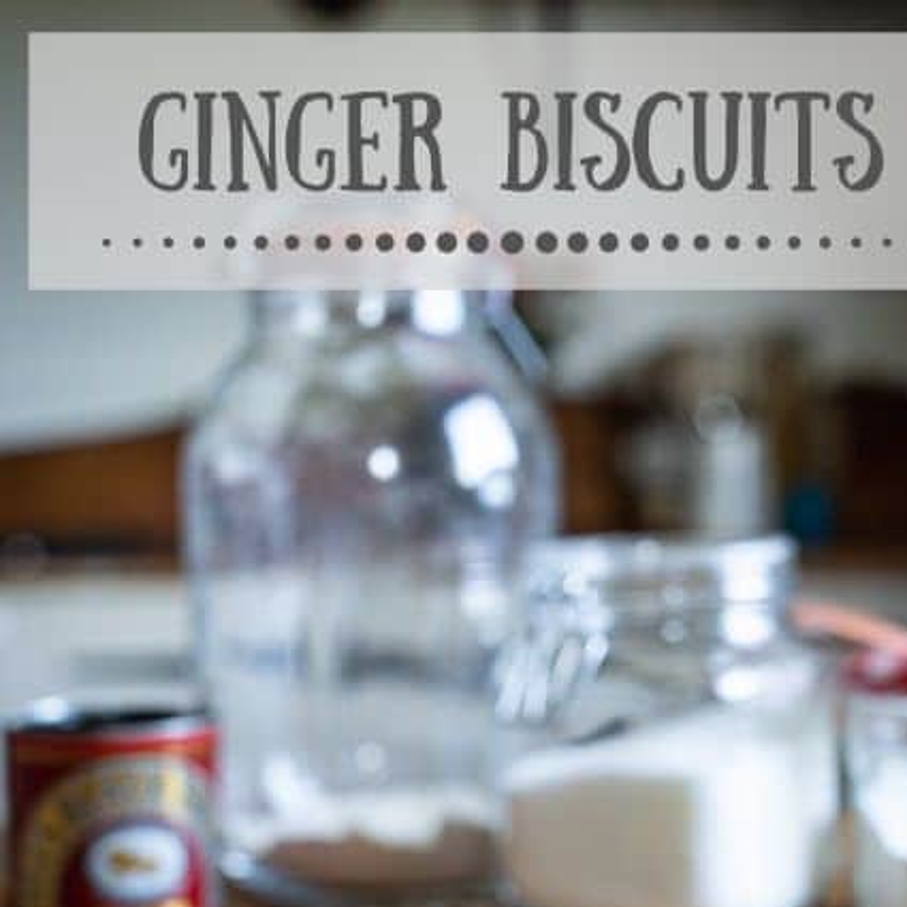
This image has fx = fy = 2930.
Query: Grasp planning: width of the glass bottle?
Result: ~12.3 cm
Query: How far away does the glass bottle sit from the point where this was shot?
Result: ~111.5 cm
